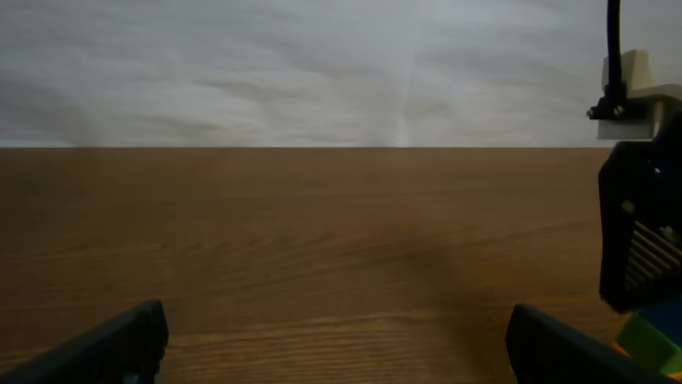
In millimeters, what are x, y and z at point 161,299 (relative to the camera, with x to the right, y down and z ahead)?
(-165, 99, 321)

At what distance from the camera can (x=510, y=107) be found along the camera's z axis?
694 mm

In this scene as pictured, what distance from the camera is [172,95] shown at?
1.847 ft

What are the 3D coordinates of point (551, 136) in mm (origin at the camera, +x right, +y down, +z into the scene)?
(440, -117, 749)

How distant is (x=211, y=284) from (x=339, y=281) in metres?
0.13

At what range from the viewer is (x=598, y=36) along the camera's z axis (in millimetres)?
650

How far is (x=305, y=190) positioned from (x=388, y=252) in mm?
164

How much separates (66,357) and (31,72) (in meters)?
0.63

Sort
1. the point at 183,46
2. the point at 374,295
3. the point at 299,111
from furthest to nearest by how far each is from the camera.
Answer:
the point at 299,111 → the point at 183,46 → the point at 374,295

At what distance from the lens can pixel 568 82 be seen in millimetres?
689

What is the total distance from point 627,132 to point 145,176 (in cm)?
54.4

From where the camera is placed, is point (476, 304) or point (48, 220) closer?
point (476, 304)

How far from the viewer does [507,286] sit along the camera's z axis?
378 millimetres

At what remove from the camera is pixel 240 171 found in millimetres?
551

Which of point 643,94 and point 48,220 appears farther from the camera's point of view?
point 48,220

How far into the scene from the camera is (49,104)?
0.53 metres

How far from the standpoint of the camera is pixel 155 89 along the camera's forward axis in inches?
21.77

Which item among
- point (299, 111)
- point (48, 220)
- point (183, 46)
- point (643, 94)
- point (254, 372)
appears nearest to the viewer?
point (643, 94)

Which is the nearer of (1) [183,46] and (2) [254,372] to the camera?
(2) [254,372]

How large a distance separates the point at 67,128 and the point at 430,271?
59.1 centimetres

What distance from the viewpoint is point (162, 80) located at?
0.55m

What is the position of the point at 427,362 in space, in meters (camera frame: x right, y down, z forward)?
(0.071, 0.140, 0.290)

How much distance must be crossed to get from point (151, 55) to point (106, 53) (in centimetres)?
6.1
